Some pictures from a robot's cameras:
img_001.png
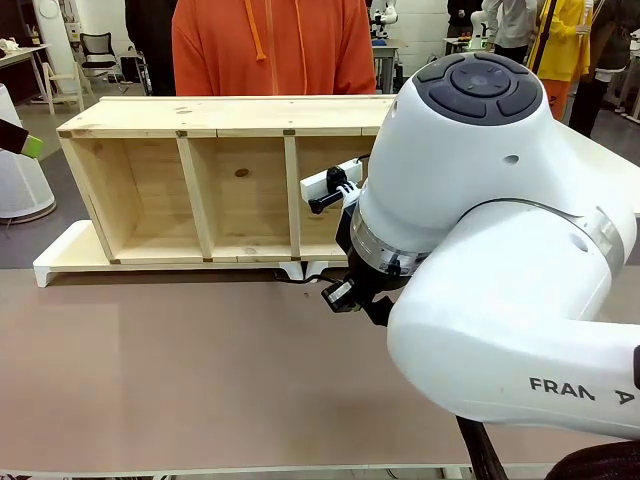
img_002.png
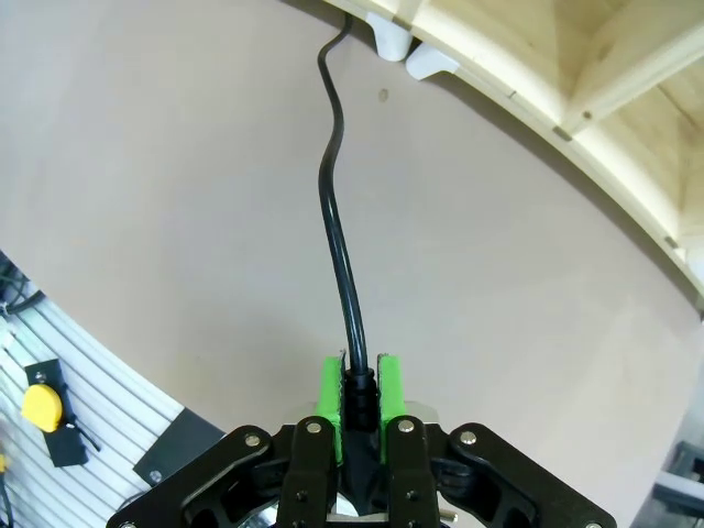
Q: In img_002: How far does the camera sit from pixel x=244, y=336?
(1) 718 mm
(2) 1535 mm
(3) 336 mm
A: (3) 336 mm
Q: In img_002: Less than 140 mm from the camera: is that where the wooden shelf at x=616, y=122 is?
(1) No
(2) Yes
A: (1) No
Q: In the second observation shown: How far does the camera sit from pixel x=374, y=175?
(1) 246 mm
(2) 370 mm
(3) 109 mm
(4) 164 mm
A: (2) 370 mm
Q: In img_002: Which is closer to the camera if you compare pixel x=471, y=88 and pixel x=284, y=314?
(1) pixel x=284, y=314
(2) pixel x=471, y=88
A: (1) pixel x=284, y=314
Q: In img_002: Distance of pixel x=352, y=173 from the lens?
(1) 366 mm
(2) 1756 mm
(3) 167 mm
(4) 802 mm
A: (1) 366 mm
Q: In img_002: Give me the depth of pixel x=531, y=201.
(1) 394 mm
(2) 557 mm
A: (1) 394 mm
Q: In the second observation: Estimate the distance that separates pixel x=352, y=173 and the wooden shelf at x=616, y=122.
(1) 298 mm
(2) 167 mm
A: (1) 298 mm
